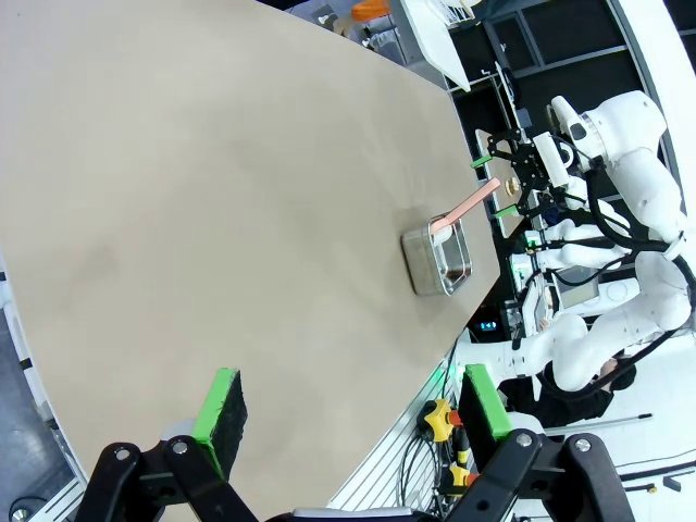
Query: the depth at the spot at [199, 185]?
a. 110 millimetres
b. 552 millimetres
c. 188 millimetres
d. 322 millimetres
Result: d. 322 millimetres
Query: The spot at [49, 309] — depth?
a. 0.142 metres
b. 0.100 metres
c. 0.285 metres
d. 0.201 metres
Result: d. 0.201 metres
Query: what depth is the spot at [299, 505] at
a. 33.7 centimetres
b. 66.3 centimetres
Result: a. 33.7 centimetres
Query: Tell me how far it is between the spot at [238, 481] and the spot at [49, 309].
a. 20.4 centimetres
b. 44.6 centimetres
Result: a. 20.4 centimetres
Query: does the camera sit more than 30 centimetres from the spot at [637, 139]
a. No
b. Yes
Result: b. Yes
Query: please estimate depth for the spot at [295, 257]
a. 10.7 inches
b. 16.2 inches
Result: b. 16.2 inches
